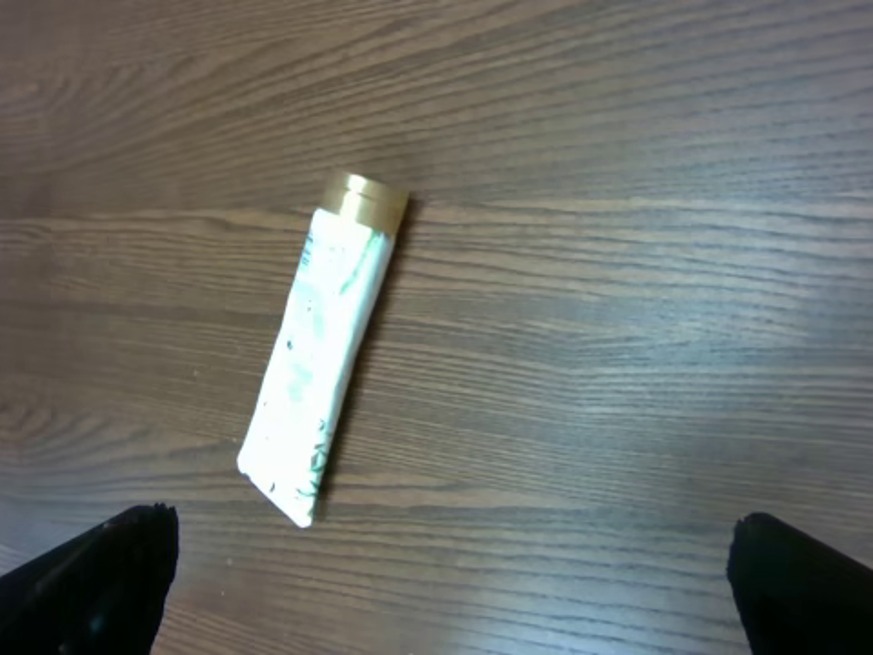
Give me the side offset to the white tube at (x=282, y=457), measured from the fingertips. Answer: 11.0 cm left
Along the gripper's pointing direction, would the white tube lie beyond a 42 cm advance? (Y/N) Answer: N
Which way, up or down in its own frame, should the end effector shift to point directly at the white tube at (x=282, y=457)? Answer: down
